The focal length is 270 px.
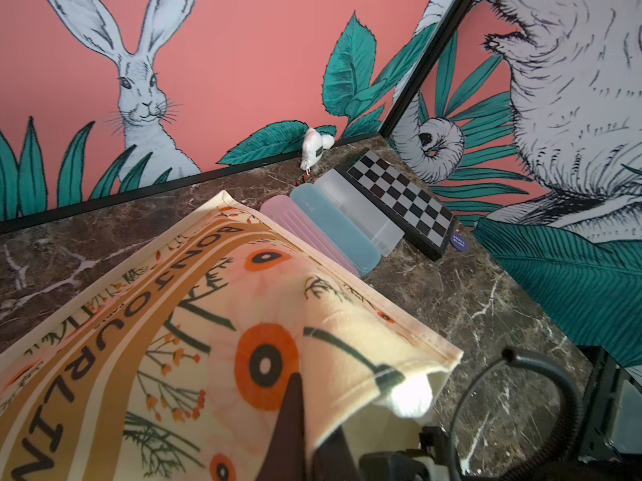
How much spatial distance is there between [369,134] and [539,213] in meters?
0.468

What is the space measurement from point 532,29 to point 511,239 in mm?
431

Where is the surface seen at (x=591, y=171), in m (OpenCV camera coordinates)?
(0.539, -0.131, 0.564)

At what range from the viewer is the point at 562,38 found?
1.732 ft

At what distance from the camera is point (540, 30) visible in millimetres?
546

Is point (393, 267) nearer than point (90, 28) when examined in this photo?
No

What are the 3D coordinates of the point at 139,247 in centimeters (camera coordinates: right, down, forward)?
(-28.1, 1.0, 40.2)

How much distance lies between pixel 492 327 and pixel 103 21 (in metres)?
0.774

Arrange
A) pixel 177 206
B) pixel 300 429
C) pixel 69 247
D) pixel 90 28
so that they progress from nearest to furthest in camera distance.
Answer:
pixel 300 429, pixel 90 28, pixel 69 247, pixel 177 206

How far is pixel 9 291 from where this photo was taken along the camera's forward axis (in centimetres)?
32.0

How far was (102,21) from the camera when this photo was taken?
0.287 meters

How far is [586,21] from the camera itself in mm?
499

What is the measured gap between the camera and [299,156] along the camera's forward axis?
0.651 m

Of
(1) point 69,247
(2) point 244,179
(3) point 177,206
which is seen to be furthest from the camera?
(2) point 244,179

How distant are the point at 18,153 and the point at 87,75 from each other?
13.5cm

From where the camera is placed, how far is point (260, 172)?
0.571 m

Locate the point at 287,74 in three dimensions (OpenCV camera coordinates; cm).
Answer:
(-6.5, -29.3, 49.7)

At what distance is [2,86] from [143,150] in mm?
167

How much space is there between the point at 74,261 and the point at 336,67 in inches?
22.25

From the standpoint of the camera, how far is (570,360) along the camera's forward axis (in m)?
0.604

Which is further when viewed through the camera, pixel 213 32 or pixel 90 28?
pixel 213 32

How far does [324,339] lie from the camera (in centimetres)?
9.6

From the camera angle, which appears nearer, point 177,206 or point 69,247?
point 69,247
